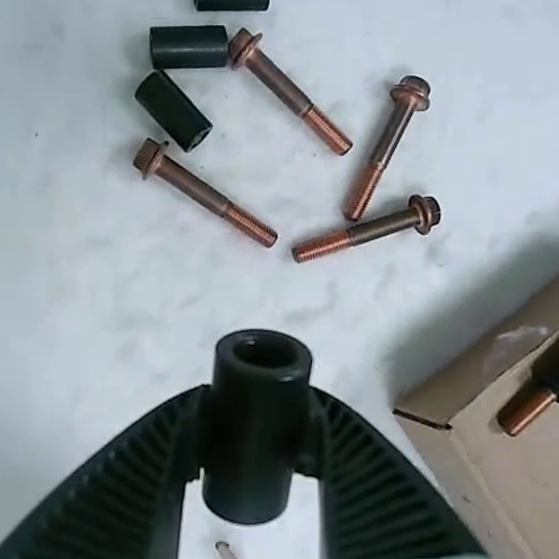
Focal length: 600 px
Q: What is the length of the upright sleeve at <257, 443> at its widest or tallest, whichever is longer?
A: 4.1 centimeters.
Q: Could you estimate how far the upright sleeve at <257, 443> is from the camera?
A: 11.8 centimeters.
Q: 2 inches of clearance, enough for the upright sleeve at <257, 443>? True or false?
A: True.
